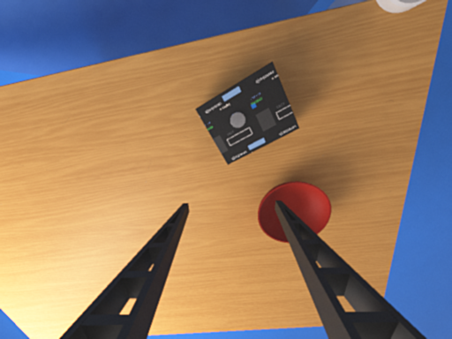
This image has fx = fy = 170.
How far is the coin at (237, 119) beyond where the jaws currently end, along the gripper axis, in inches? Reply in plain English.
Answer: Measured along the approach axis, the fingertips are short of the coin at (237, 119) by 7.1 in.
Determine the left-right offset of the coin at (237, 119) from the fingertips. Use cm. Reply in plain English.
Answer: Seen from the wrist camera, the coin at (237, 119) is offset from the fingertips by 1.3 cm right.
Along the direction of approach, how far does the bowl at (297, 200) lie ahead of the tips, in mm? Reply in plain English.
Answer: Measured along the approach axis, the fingertips are short of the bowl at (297, 200) by 225 mm.
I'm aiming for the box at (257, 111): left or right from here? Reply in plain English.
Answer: From the hand's current position, the box at (257, 111) is to the right.
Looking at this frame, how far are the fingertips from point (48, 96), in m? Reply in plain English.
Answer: Straight-line range from the fingertips to point (48, 96): 0.431 m.
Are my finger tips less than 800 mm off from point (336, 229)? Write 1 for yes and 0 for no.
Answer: 1
